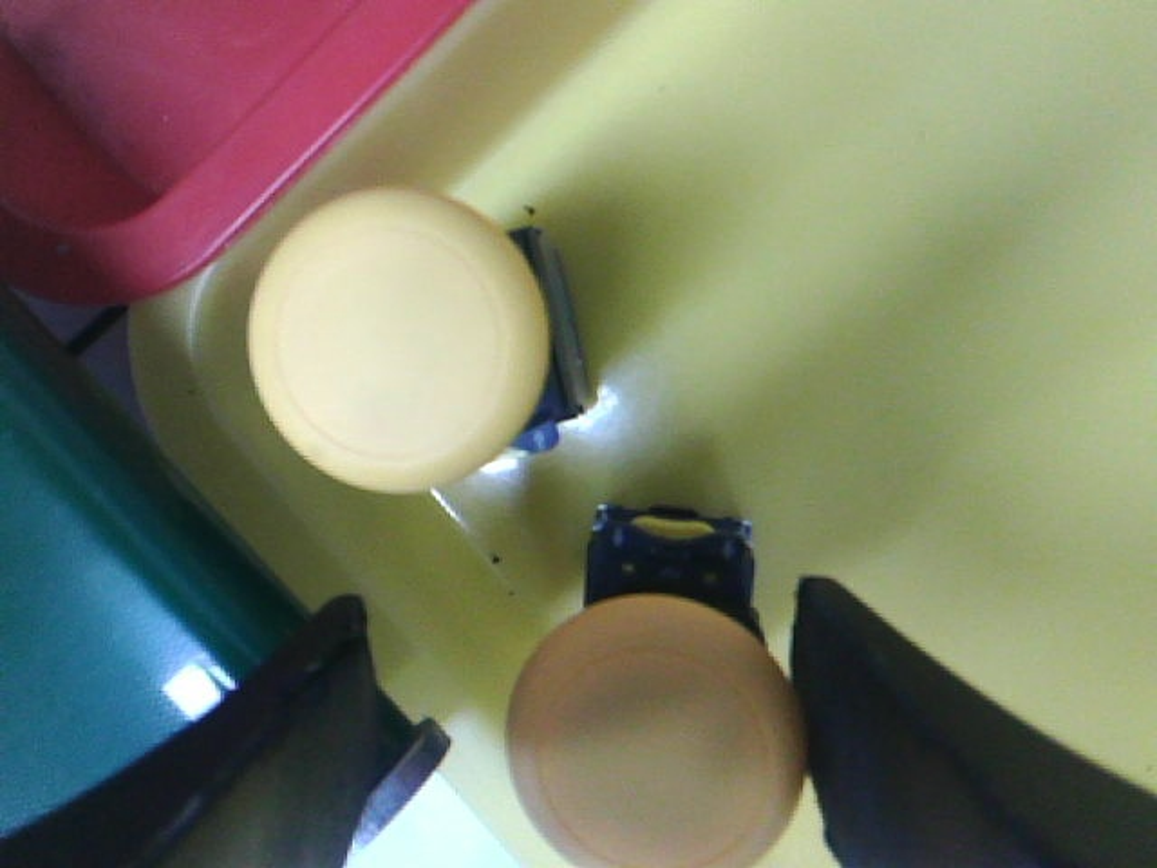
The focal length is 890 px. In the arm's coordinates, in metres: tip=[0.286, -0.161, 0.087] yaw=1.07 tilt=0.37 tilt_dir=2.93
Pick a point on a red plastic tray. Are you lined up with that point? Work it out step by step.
Red plastic tray: at (158, 122)
Spot straight below the gripper: (596, 657)
Error right in the image: about -0.098 m
Error up in the image: about 0.095 m
Image right, in the arm's axes = (cos(yaw), sin(yaw)) = (cos(1.07), sin(1.07)) = (0.480, 0.877)
Image up, in the arm's axes = (-sin(yaw), cos(yaw)) = (-0.877, 0.480)
Move = error right * image right + error up * image up = -0.098 * (0.480, 0.877) + 0.095 * (-0.877, 0.480) = (-0.130, -0.040) m
Target = tip + move = (0.286, -0.161) + (-0.130, -0.040) = (0.156, -0.201) m
Distance to move = sqrt((-0.130)^2 + (-0.040)^2) = 0.136 m
Lined up (within 0.02 m)? 0.136 >= 0.02, so no
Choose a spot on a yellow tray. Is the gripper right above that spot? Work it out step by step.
Yellow tray: at (854, 226)
Spot straight below the gripper: (596, 657)
Error right in the image: about 0.046 m
Error up in the image: about 0.068 m
Image right, in the arm's axes = (cos(yaw), sin(yaw)) = (cos(1.07), sin(1.07)) = (0.480, 0.877)
Image up, in the arm's axes = (-sin(yaw), cos(yaw)) = (-0.877, 0.480)
Move = error right * image right + error up * image up = 0.046 * (0.480, 0.877) + 0.068 * (-0.877, 0.480) = (-0.038, 0.073) m
Target = tip + move = (0.286, -0.161) + (-0.038, 0.073) = (0.248, -0.088) m
Distance to move = sqrt((-0.038)^2 + 0.073^2) = 0.082 m
Lined up (within 0.02 m)? 0.082 >= 0.02, so no
